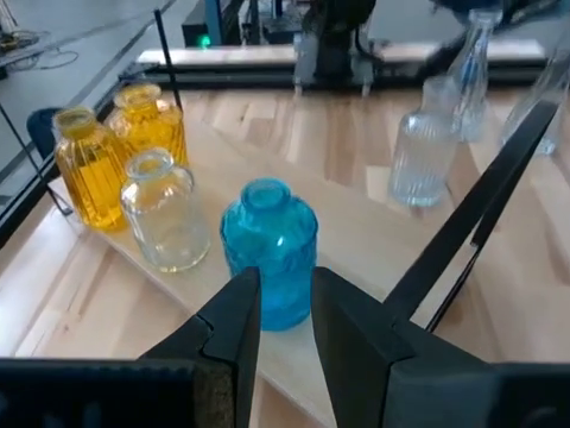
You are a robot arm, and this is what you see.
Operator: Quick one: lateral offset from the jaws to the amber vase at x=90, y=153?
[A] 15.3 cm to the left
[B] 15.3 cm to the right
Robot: A
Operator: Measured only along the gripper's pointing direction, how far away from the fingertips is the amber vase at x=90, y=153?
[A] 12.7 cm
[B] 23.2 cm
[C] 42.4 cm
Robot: B
